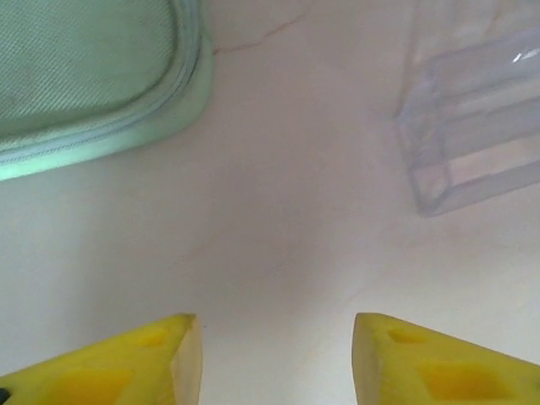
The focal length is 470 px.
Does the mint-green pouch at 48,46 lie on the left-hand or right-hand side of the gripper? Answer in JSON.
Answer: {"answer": "left"}
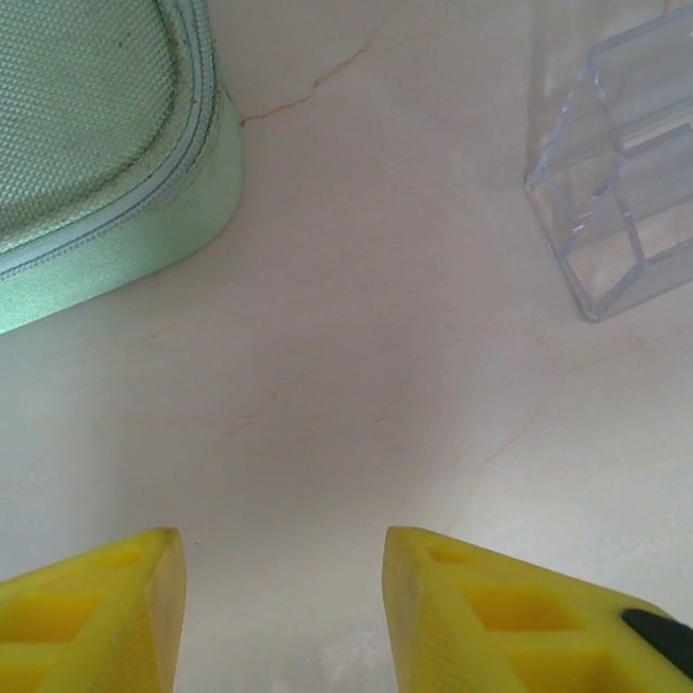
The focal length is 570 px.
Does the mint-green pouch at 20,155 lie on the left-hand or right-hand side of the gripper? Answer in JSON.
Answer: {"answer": "left"}
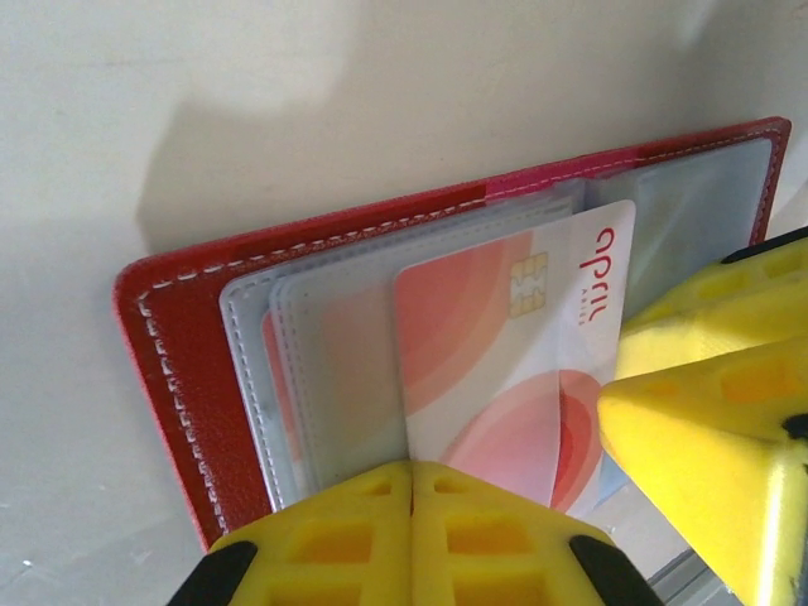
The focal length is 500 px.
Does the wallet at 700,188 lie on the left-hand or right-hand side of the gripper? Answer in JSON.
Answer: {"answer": "right"}
